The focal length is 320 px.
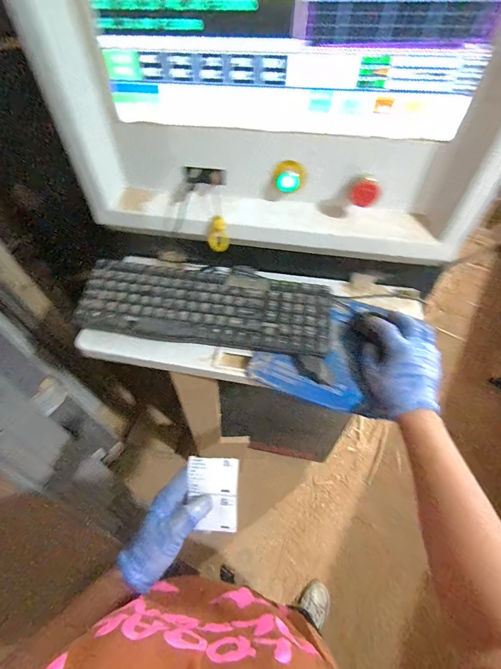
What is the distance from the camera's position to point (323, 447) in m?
1.22

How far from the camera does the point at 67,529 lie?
0.79m

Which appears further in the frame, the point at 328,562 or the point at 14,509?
the point at 328,562

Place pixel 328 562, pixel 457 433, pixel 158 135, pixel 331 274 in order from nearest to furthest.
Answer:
pixel 158 135
pixel 331 274
pixel 328 562
pixel 457 433

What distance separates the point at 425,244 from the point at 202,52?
14.64 inches

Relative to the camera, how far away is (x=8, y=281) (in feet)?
3.78

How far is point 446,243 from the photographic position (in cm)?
45.5

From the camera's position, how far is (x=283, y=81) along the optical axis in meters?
0.37

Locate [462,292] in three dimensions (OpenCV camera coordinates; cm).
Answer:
(138.1, -28.1, 214.5)

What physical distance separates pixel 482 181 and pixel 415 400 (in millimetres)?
272

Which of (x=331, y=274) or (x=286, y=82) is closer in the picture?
(x=286, y=82)

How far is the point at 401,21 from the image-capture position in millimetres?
315

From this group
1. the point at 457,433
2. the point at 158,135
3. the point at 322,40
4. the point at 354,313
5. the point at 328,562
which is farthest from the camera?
the point at 457,433

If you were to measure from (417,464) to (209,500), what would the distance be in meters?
0.26

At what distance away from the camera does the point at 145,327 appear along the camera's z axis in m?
0.48

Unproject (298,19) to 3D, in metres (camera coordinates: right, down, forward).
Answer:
(0.048, -0.321, 0.325)

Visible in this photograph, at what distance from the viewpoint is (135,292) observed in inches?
20.12

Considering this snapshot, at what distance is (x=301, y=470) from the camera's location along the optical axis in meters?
1.42

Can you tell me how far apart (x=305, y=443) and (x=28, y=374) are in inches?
39.36

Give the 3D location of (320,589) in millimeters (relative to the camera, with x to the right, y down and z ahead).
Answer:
(256, 933, 1198)

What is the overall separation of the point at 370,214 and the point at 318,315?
161 millimetres

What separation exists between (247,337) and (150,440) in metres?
1.29

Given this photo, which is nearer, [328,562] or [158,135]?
[158,135]
